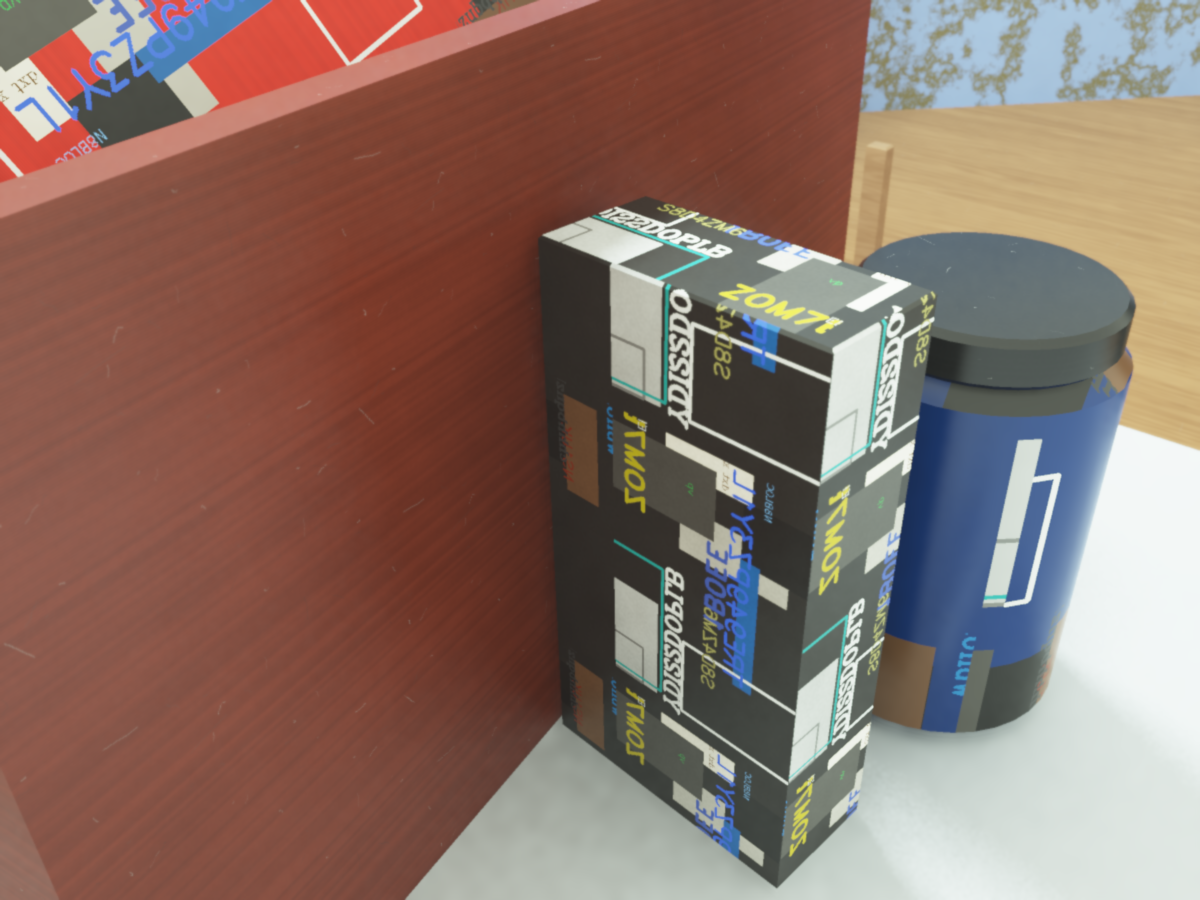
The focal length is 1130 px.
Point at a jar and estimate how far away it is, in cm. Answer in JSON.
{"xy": [999, 471], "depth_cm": 30.6}
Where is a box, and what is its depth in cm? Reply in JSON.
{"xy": [726, 512], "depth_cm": 27.1}
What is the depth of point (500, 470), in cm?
30.1
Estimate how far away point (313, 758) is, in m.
0.264
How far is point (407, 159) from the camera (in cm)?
23.5
